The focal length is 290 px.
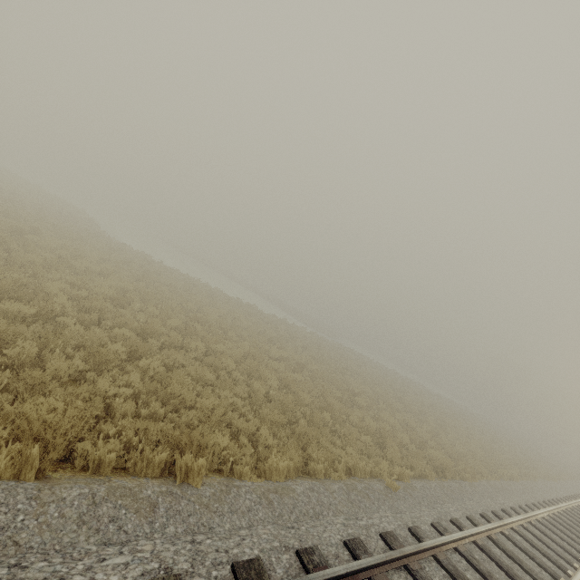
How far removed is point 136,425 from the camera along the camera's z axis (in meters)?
5.16

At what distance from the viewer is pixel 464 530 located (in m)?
6.97

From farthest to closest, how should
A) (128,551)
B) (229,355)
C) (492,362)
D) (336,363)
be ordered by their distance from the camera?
1. (492,362)
2. (336,363)
3. (229,355)
4. (128,551)

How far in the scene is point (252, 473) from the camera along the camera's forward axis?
5453mm

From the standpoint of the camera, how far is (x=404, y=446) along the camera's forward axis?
496 inches

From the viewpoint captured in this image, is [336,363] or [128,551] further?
[336,363]

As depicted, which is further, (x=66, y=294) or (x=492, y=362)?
(x=492, y=362)

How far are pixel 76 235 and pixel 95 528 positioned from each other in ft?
66.7

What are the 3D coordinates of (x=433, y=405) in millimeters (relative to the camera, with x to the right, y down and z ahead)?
(13513, 10870, 27281)

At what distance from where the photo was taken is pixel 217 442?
19.7ft

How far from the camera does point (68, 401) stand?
482cm

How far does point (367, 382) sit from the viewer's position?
21219mm

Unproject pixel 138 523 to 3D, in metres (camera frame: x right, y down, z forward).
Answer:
(-1.84, 2.83, 3.52)

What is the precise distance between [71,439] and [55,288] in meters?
6.29

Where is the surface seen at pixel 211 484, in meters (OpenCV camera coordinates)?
(-1.28, 3.18, 4.74)

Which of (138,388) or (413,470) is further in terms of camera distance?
(413,470)

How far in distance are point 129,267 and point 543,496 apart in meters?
25.9

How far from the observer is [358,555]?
14.8 feet

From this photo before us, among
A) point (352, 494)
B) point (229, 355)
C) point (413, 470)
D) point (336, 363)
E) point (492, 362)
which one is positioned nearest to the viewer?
point (352, 494)

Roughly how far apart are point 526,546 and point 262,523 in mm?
8668

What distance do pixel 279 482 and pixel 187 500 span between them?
2136 millimetres

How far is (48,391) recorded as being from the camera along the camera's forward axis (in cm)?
522
